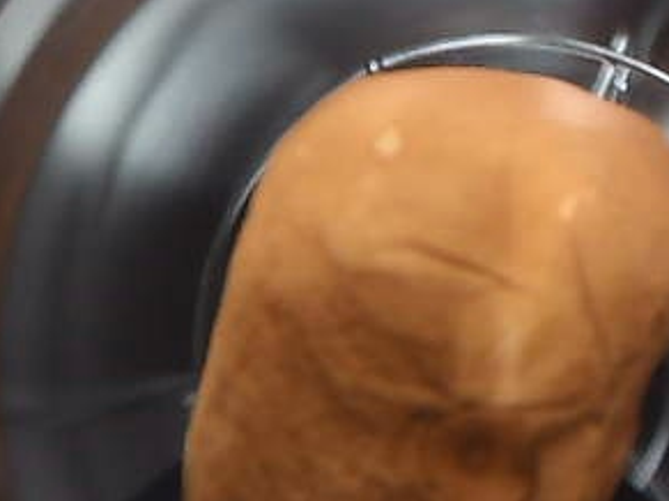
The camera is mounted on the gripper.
the spot at 33,417 vs the potato at 437,412, which is further away
Farther: the spot at 33,417
Which would the camera see as farther away: the spot at 460,237 or the spot at 175,65?
The spot at 175,65 sits farther back.
Camera distance of the spot at 5,488?
Close to 137 mm.
How much distance lies between the potato at 437,412 and the spot at 175,65, point to point?
Estimated: 69 mm.
What is the depth value of the spot at 364,355?
Maybe 91 mm.
Guess how far the spot at 357,295 is from the lens.
Its depth is about 91 mm.
